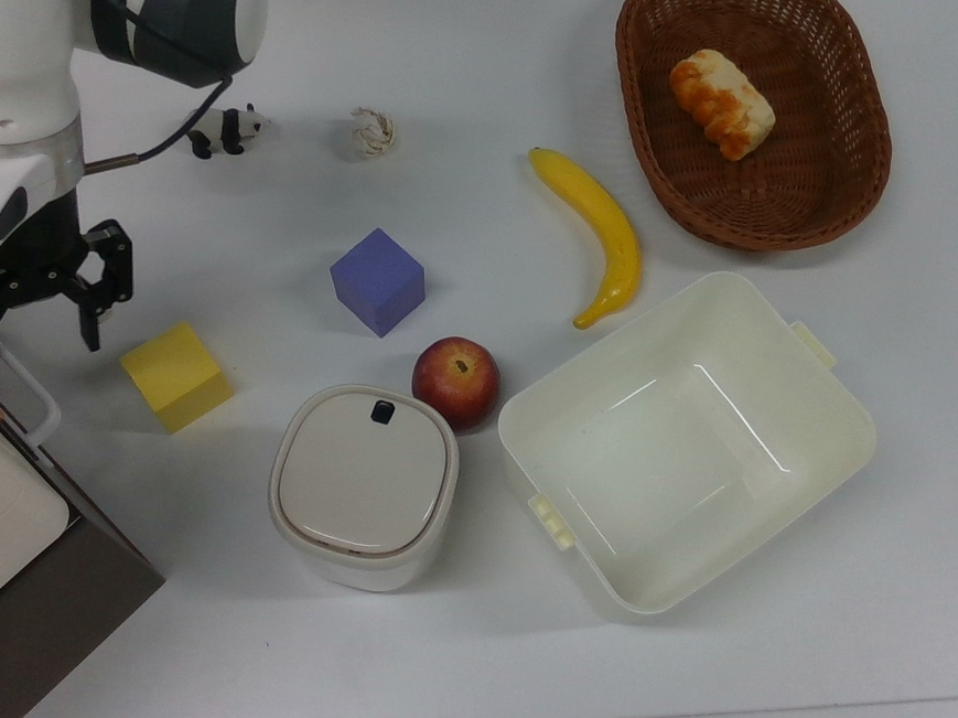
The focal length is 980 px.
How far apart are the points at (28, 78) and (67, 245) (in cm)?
13.7
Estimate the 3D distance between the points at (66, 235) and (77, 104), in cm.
9.2
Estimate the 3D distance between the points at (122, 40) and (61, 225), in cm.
12.6
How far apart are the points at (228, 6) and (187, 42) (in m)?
0.032
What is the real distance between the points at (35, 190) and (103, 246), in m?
0.122
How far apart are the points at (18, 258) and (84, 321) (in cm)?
12.9
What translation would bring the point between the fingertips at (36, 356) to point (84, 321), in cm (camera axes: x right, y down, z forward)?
3.2, -2.6, 0.9
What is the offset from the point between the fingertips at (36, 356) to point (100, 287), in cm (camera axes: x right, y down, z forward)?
5.0, -5.2, -0.6
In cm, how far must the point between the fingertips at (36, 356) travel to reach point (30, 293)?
7.7
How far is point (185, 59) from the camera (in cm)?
59.3
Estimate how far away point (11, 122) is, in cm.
55.5
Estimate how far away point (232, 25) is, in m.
0.590
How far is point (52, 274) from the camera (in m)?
0.670
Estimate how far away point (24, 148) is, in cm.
56.6
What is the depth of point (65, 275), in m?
0.682
